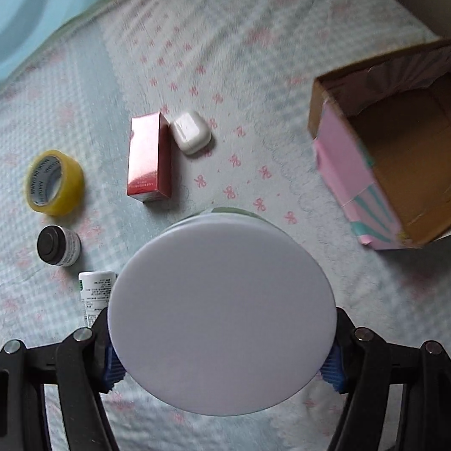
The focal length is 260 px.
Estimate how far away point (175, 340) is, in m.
0.072
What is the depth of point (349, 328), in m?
0.081
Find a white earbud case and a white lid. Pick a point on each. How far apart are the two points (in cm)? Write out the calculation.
White earbud case: at (190, 132), depth ≈ 31.4 cm
White lid: at (221, 307), depth ≈ 7.2 cm
Gap across the image ≈ 13.6 cm
Depth gap = 31.4 - 7.2 = 24.2 cm
Distance = sqrt(gap across the image^2 + depth gap^2) = sqrt(13.6^2 + 24.2^2) = 27.8 cm
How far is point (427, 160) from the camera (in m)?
0.253
